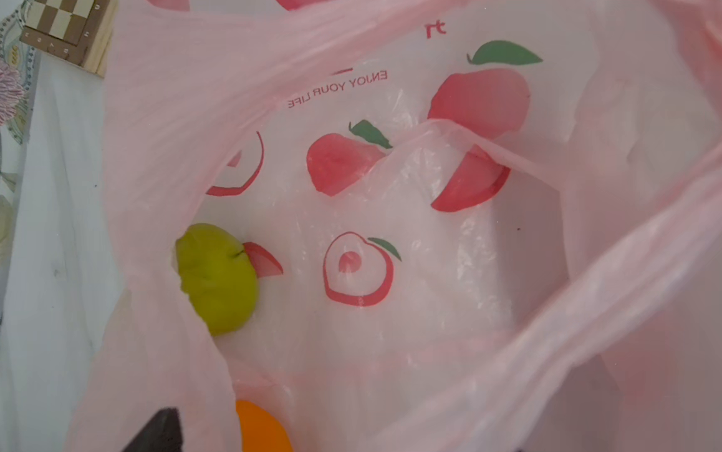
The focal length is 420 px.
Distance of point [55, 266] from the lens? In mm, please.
377mm

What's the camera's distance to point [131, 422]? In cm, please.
26.2cm

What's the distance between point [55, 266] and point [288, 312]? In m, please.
0.258m

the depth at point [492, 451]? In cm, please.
8.4cm

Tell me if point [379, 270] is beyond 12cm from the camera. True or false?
True

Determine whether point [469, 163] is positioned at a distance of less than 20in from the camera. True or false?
True

